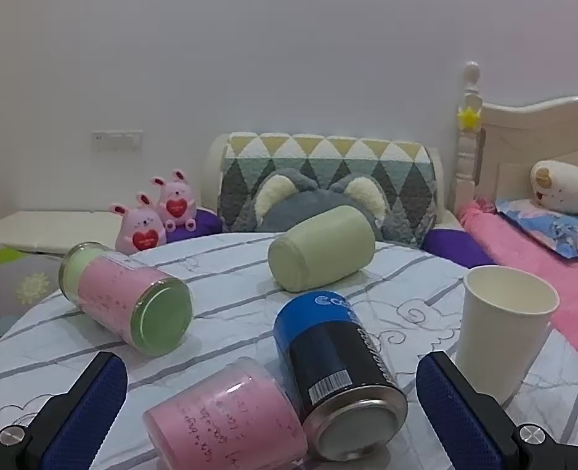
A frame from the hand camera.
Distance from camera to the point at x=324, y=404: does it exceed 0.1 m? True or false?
true
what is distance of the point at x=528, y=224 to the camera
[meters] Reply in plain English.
The point at x=528, y=224 lies at roughly 0.978 m from the camera.
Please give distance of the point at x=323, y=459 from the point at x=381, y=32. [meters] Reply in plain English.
The Euclidean distance from the point at x=323, y=459 to the point at x=381, y=32 measures 1.246 m.
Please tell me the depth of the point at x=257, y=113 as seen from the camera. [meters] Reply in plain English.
The z-distance from the camera to the point at x=257, y=113 is 1.255 m.
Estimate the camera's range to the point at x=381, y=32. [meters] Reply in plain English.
The camera sees the point at x=381, y=32 at a depth of 1.104 m.
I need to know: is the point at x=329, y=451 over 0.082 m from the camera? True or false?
true
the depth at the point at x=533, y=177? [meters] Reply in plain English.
From the viewpoint of this photo, the point at x=533, y=177 is 1.029 m away.
